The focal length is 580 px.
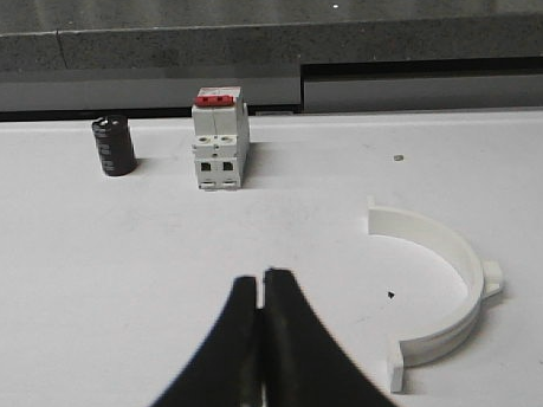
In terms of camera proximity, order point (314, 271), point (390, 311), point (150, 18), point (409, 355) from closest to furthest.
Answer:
1. point (409, 355)
2. point (390, 311)
3. point (314, 271)
4. point (150, 18)

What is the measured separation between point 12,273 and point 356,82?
34.5cm

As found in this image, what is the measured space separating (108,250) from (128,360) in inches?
4.18

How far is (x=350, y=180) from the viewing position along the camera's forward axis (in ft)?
1.559

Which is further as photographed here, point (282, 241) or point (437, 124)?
point (437, 124)

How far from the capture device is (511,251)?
0.393 m

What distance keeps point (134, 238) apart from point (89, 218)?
0.165 feet

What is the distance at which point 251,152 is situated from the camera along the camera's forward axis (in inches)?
20.63

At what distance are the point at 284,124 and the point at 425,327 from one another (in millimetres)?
293

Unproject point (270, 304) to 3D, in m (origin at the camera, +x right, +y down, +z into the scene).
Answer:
(0.000, 0.017, 0.100)

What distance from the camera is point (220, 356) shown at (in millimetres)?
84

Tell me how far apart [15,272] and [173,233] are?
11.0 centimetres

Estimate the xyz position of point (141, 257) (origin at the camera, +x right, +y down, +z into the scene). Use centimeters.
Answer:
(-9.1, 3.7, 41.0)

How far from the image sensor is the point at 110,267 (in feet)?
1.321

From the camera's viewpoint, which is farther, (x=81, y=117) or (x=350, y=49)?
(x=81, y=117)

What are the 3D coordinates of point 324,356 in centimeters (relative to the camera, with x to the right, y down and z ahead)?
(0.7, 2.1, 8.4)

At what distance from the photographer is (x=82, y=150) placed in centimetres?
54.7

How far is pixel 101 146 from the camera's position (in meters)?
0.486

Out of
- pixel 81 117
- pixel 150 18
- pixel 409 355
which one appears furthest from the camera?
pixel 81 117

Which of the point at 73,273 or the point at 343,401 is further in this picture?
the point at 73,273

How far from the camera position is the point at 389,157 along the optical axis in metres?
0.499

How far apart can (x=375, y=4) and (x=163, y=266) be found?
325 millimetres

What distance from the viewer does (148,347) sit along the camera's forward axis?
0.343 meters
